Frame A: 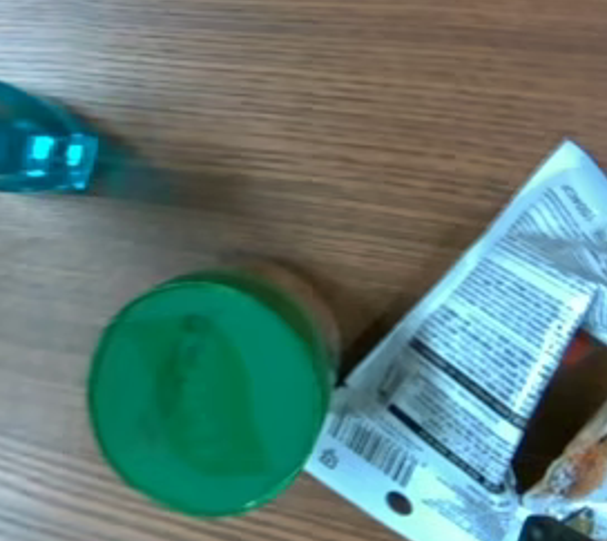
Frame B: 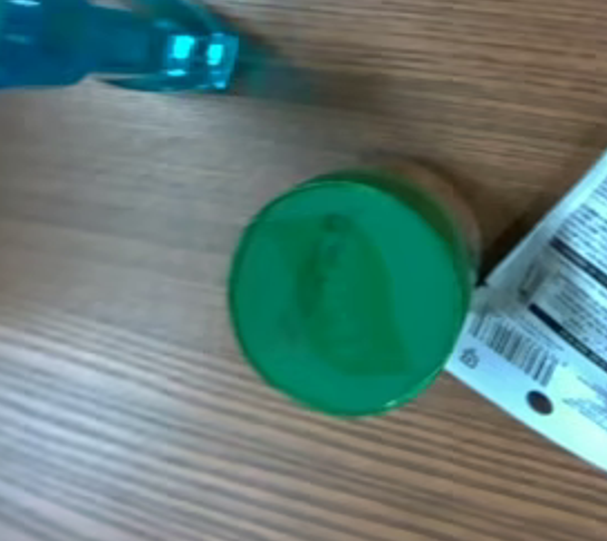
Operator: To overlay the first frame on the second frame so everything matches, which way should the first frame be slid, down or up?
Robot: Up.
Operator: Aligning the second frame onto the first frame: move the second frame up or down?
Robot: Down.
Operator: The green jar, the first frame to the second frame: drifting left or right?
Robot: Right.
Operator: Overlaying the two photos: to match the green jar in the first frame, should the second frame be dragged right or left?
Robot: Left.
